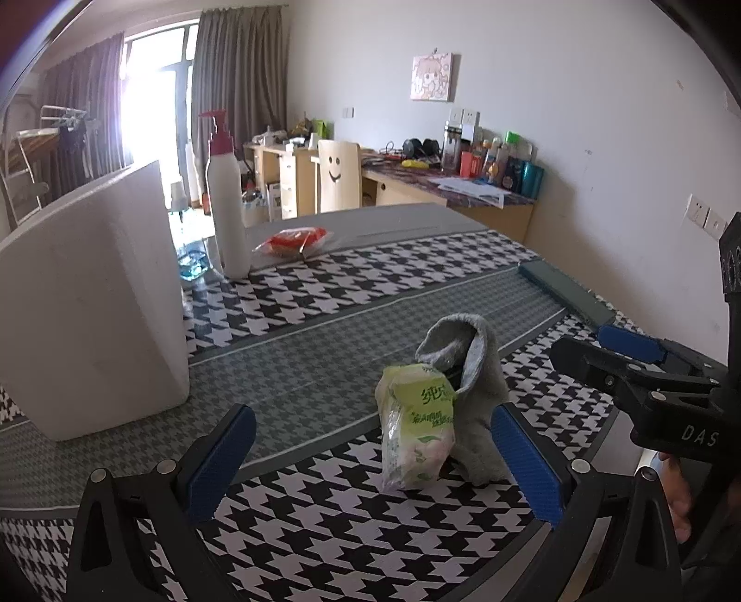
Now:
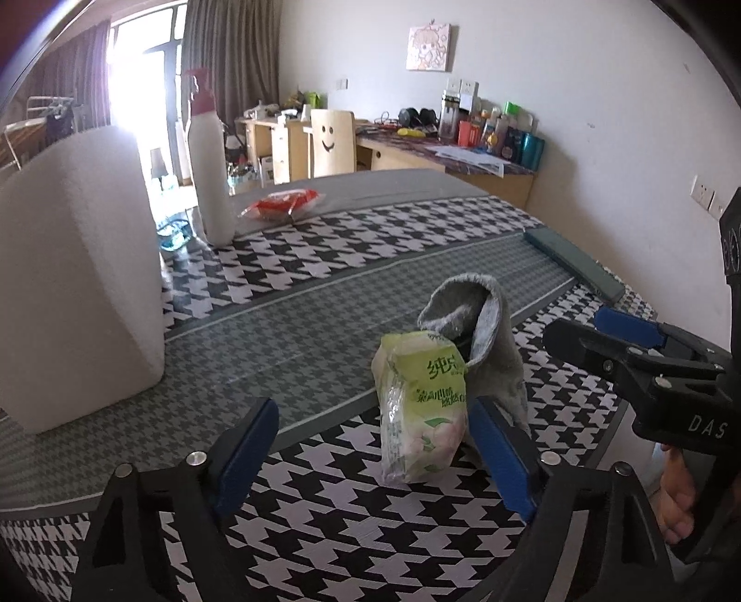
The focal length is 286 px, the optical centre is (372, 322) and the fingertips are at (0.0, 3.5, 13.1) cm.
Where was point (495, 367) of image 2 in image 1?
[483, 394]
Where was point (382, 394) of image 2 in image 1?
[384, 417]
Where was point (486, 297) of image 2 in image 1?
[475, 334]
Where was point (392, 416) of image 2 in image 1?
[391, 434]
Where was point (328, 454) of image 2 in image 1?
[337, 467]
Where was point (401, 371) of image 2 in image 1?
[399, 397]
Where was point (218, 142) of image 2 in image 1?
[235, 182]
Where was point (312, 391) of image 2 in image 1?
[323, 414]
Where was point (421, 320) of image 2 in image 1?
[418, 353]
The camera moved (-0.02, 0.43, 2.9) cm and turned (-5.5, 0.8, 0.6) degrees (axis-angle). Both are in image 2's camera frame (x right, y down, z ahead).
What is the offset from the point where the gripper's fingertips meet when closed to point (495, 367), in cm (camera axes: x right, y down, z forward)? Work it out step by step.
In image 1: (483, 394)
Lens distortion: small
Without the rotation = (483, 394) rotated by (5.5, -0.8, -0.6) degrees = (477, 364)
Disparity in x = 477 - 495 = -18 px
Pixels from centre = 477 - 372 = 105 px
Depth = (focal length × move right - pixels from centre × move ahead) / disparity = (286 × (-0.02) - 105 × 2.9) / (-18) = (-5.72 - 304.5) / (-18) = -310.22 / (-18) = 17.2 cm
Right of the camera ≈ 8.0 cm
Down from the camera ≈ 2.9 cm
From the fingertips = (right, down, depth) - fingertips = (8.0, 2.9, 17.2) - (0.0, 3.5, 13.1) = (8.0, -0.6, 4.1) cm
Between the fingers? no
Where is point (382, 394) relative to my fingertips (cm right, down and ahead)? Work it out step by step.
In image 1: (384, 417)
Lens distortion: small
Without the rotation = (384, 417) rotated by (5.5, -0.8, -0.6) degrees = (381, 387)
Disparity in y = 387 - 394 = -7 px, too small to triangulate
Depth ≈ 14.2 cm
Right of the camera = (x - centre x) × depth / focal length = (382 - 372) × 14.2 / 286 = 0.5 cm
Down from the camera = (y - centre y) × depth / focal length = (394 - 322) × 14.2 / 286 = 3.6 cm
From the fingertips = (right, down, depth) - fingertips = (0.5, 3.6, 14.2) - (0.0, 3.5, 13.1) = (0.5, 0.1, 1.1) cm
Between the fingers? maybe
